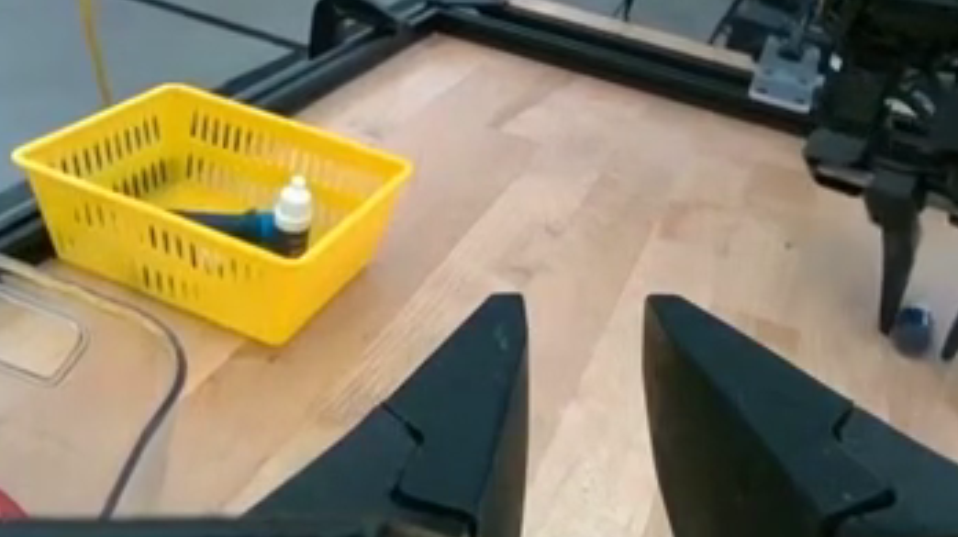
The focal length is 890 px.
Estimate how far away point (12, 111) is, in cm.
220.9
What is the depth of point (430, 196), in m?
0.540
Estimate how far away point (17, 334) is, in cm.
38.2
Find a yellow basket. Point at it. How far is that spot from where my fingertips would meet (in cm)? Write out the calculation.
Where the fingertips would meet: at (583, 325), depth ≈ 11.0 cm
Yellow basket: at (136, 158), depth ≈ 46.5 cm
Ahead = object depth - fingertip depth = 46.5 - 11.0 = 35.5 cm
Right of the fingertips ≈ -20.0 cm
Down from the fingertips ≈ -2.5 cm
Total distance = sqrt(ahead^2 + right^2 + down^2) = sqrt(35.5^2 + (-20.0)^2 + (-2.5)^2) = 40.8 cm
